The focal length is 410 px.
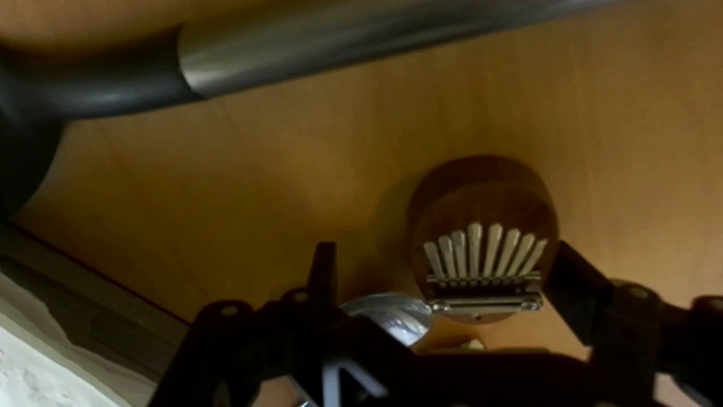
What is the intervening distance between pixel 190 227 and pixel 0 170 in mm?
62

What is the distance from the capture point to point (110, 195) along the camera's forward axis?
15.9 centimetres

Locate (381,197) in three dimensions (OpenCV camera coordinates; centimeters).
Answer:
(0.7, -0.3, 15.1)

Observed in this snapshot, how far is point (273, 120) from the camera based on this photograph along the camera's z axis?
13.6 centimetres

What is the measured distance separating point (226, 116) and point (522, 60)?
93mm

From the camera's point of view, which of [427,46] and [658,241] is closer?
[427,46]

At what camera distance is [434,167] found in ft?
0.466

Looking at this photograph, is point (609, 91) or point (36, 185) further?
point (36, 185)

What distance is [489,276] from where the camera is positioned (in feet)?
0.472

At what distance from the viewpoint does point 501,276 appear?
0.471ft

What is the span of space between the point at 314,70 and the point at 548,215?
0.084m

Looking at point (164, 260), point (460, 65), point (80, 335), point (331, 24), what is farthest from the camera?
point (164, 260)

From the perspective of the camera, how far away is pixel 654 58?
11.7 centimetres

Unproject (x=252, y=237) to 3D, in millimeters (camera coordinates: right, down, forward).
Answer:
(-44, 13, 166)

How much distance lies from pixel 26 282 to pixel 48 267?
0.027 meters

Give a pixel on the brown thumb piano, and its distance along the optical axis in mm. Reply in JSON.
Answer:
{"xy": [483, 237], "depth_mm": 132}

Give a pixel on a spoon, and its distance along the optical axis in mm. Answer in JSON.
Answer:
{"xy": [396, 316], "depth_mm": 162}

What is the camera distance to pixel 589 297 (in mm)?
128

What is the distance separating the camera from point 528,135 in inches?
5.25
